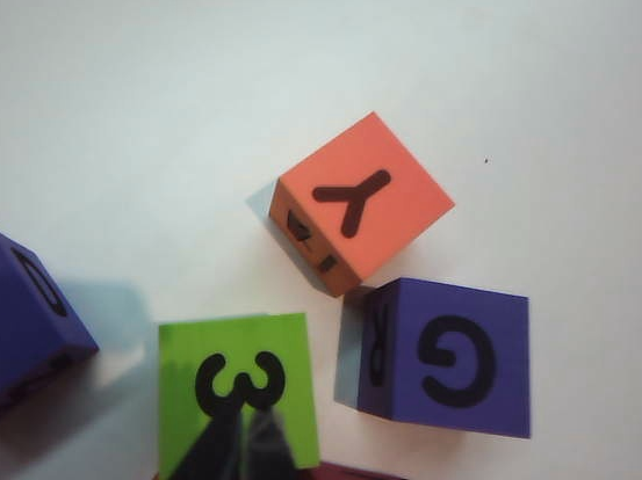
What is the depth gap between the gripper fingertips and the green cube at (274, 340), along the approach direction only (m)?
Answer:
approx. 0.071m
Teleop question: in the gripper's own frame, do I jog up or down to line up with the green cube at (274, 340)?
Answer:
down
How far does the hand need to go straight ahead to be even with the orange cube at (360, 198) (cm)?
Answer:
approx. 11.3cm
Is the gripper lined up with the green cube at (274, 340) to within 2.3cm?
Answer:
no
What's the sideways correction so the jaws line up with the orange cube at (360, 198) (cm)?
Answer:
3.2cm to the right
